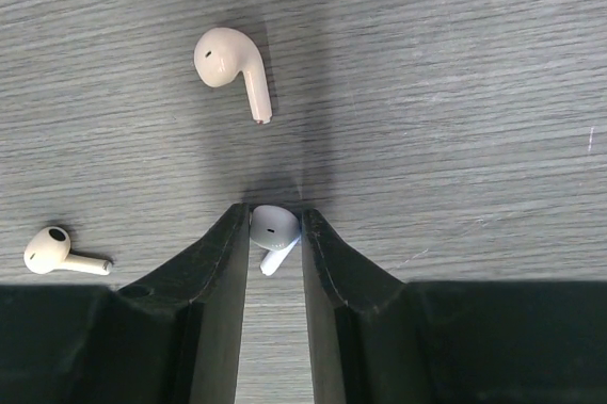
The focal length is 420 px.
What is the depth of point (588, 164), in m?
0.130
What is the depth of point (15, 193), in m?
0.158
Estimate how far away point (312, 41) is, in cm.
12.1
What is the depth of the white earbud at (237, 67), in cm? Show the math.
Physical size ≈ 2.5 cm
Edge pixels: (199, 39), (268, 91)
Size in pixels = √((268 − 199)² + (91 − 39)²) = 86 px
Depth = focal length × physical size ÷ size in pixels = 420 × 2.5 ÷ 86 = 12.2 cm
